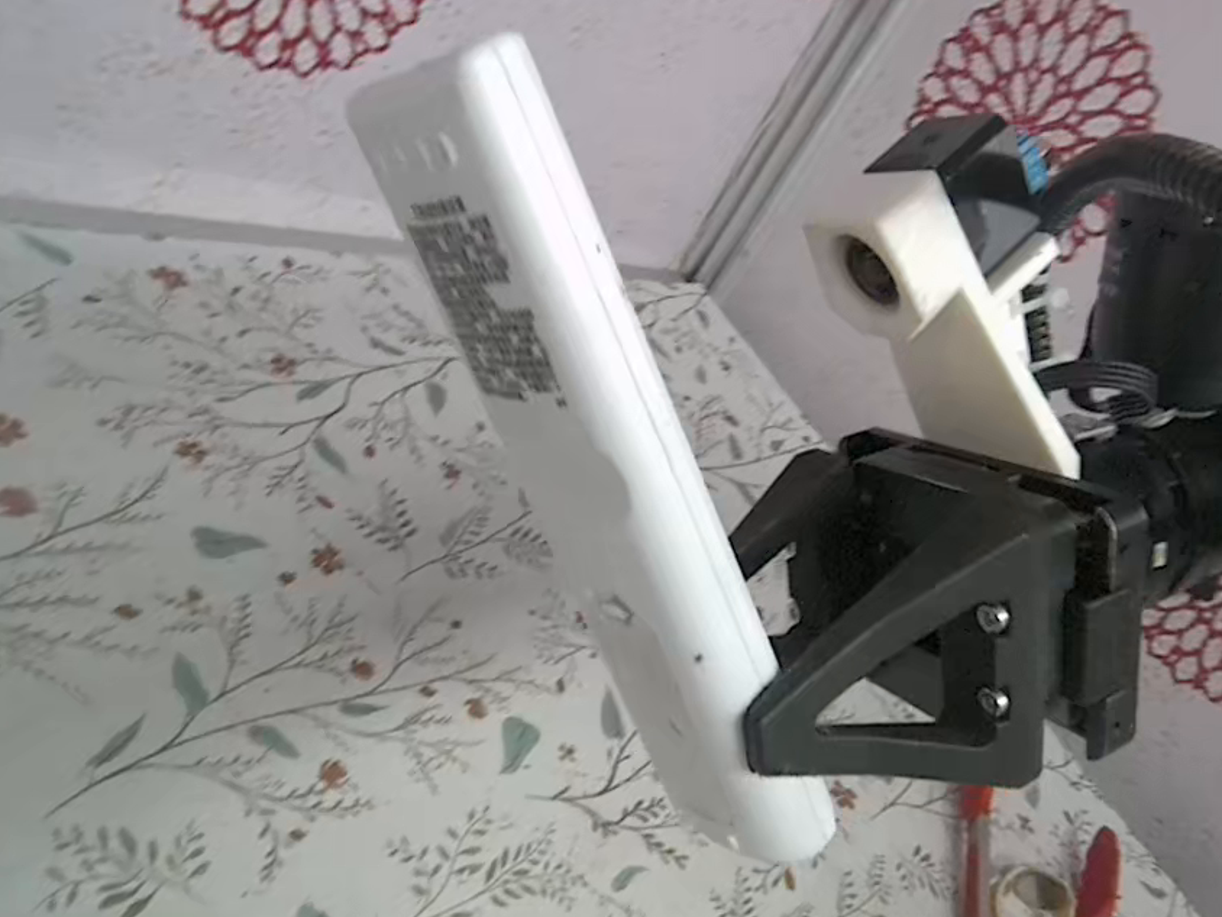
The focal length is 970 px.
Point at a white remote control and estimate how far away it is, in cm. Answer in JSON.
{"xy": [464, 141], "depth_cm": 16.7}
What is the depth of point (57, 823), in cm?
34.1
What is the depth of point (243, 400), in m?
0.515
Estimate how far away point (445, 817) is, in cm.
42.6
